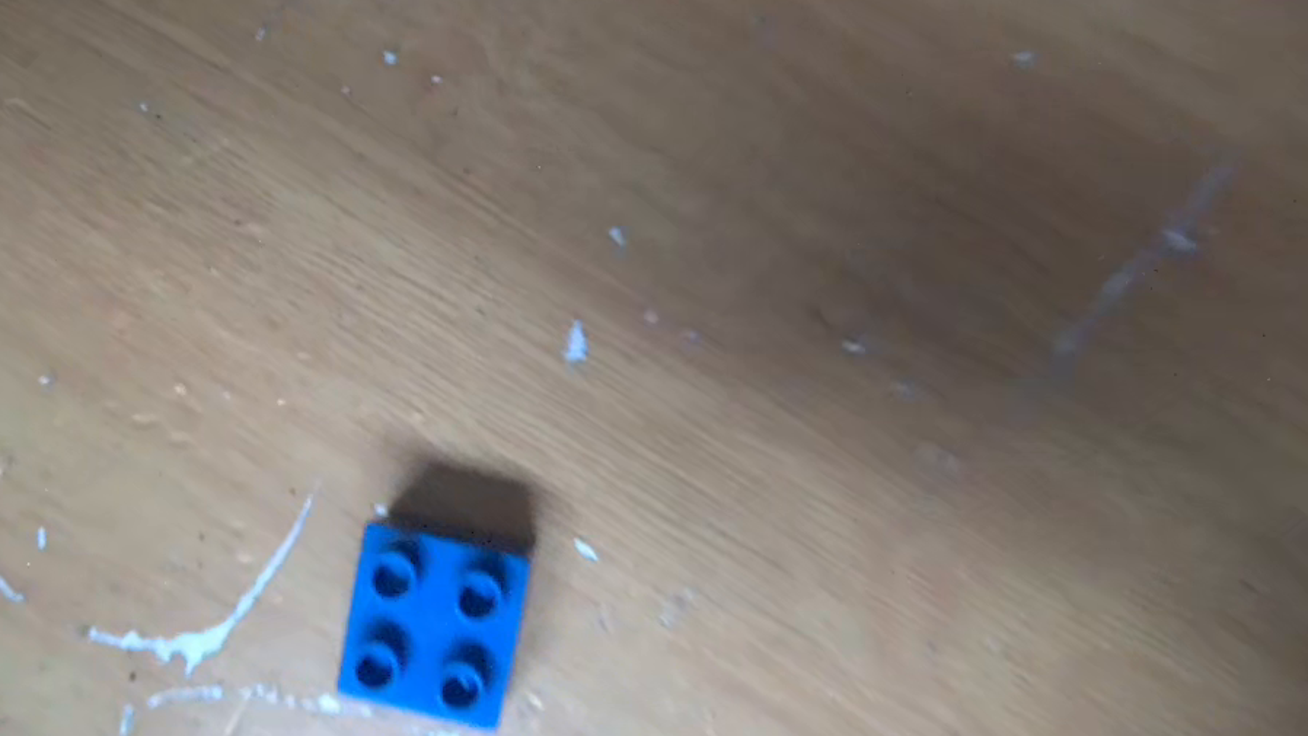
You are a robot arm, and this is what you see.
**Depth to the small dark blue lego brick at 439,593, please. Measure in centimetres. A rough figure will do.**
18

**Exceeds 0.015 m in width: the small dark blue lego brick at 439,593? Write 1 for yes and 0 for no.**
1

